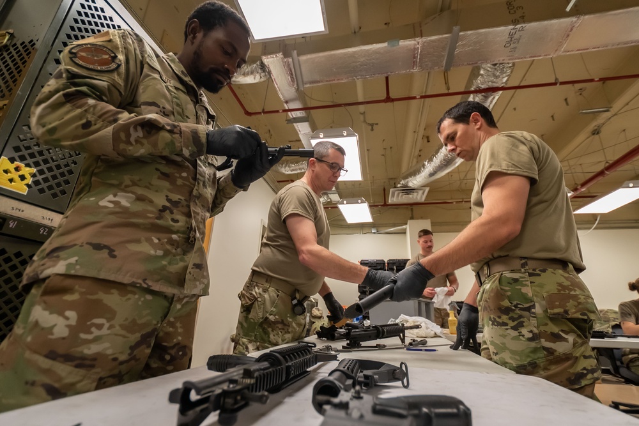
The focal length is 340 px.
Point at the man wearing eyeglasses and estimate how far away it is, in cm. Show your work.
Location: (298, 260)
Edges: (265, 348), (338, 145)
Apparent size = √((338 - 265)² + (348 - 145)²) = 216 px
Real size ≈ 109.1 cm
Distance from the camera = focal length · real size / apparent size = 340 · 109.1 / 216 = 171.7 cm
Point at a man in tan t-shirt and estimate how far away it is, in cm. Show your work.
Location: (515, 257)
Edges: (472, 101), (549, 379)
Apparent size = √((549 - 472)² + (379 - 101)²) = 288 px
Real size ≈ 104.2 cm
Distance from the camera = focal length · real size / apparent size = 340 · 104.2 / 288 = 123.0 cm
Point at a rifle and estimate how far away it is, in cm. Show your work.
Location: (364, 333)
Edges: (317, 335), (420, 327)
Apparent size = √((420 - 317)² + (335 - 327)²) = 103 px
Real size ≈ 52.6 cm
Distance from the camera = focal length · real size / apparent size = 340 · 52.6 / 103 = 173.6 cm
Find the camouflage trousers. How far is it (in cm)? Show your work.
Location: (540, 325)
Edges: (487, 278), (599, 377)
Apparent size = √((599 - 487)² + (377 - 278)²) = 149 px
Real size ≈ 49.8 cm
Distance from the camera = focal length · real size / apparent size = 340 · 49.8 / 149 = 113.6 cm
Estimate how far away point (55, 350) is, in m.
0.81
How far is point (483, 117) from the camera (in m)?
1.62
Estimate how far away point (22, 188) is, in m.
1.17
